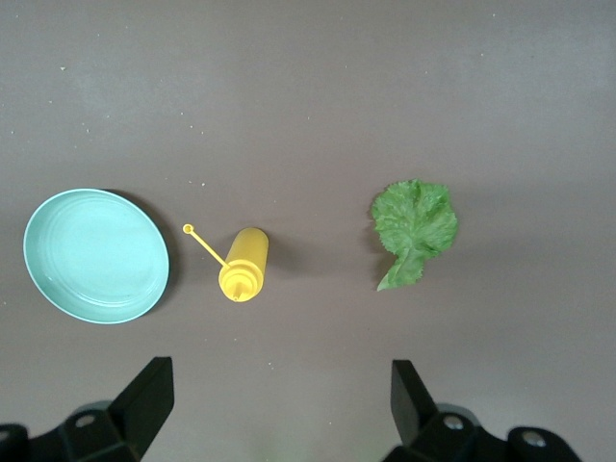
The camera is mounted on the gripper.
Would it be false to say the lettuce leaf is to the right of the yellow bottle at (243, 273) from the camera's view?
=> no
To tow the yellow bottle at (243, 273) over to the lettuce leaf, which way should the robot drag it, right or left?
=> right
